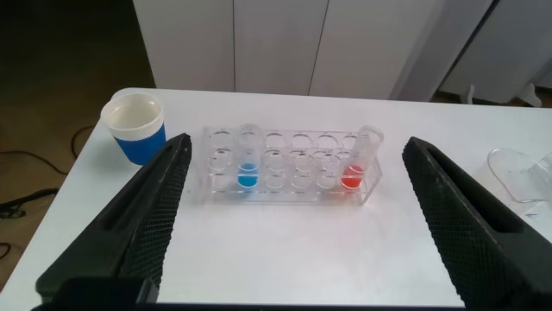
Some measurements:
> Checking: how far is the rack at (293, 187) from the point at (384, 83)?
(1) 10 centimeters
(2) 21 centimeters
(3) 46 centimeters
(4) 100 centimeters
(4) 100 centimeters
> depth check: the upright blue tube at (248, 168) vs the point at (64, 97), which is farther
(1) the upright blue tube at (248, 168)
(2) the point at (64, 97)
(2) the point at (64, 97)
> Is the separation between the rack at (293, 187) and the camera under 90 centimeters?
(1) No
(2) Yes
(2) Yes
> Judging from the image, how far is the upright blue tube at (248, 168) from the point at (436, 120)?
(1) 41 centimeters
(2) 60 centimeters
(1) 41 centimeters
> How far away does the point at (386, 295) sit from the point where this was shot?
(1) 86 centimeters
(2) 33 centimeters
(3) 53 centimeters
(2) 33 centimeters
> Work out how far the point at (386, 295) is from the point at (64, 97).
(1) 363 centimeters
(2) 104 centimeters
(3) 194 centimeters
(3) 194 centimeters
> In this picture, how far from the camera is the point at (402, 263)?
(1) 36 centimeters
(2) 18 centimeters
(1) 36 centimeters
